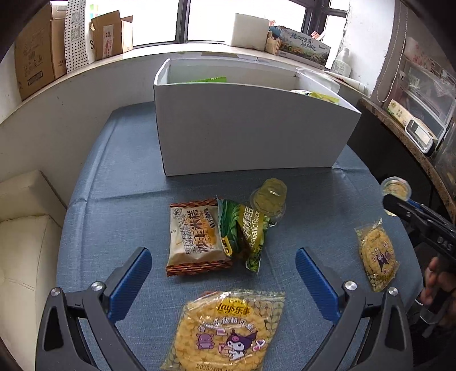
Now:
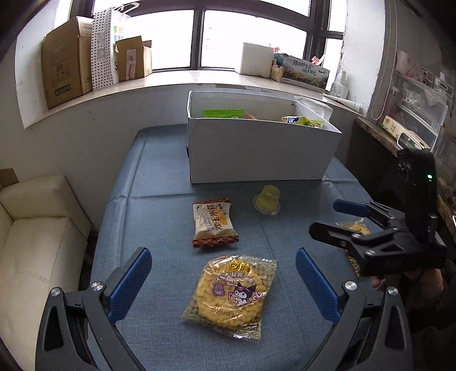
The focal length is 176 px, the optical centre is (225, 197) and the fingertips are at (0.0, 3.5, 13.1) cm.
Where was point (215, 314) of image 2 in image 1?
[202, 370]
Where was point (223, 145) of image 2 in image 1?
[206, 121]
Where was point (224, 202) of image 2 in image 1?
[212, 205]
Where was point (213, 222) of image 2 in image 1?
[195, 239]
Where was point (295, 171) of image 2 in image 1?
[303, 157]
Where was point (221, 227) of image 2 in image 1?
[206, 247]
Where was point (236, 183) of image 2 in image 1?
[228, 173]
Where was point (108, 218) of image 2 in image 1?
[66, 230]
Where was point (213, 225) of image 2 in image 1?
[195, 244]
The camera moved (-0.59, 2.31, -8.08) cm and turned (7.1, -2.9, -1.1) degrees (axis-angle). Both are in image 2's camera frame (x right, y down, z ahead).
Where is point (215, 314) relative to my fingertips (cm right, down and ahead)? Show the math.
In image 1: (202, 370)
Lens distortion: too large to triangulate
Depth by eye ≈ 14.7 cm
Right of the camera ≈ -1.0 cm
Down from the camera ≈ 11.7 cm
From the fingertips = (right, down, depth) − fingertips = (-1.0, 11.7, 14.7) − (0.0, 3.5, 13.1) = (-1.0, 8.2, 1.6) cm
Between the fingers? no
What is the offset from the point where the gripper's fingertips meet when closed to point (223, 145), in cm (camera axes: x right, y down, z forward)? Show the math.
In image 1: (206, 121)
Lens distortion: small
Corrected for the turn = (206, 121) rotated by (-7.1, 2.9, 1.1) degrees = (217, 146)
Disparity in x = 217 − 223 = -6 px, too small to triangulate
Depth by eye ≈ 26.0 cm
Right of the camera ≈ -0.3 cm
Down from the camera ≈ -8.0 cm
From the fingertips = (right, down, depth) − fingertips = (-0.3, -8.0, 26.0) − (0.0, 3.5, 13.1) = (-0.3, -11.5, 12.9) cm
Between the fingers? no
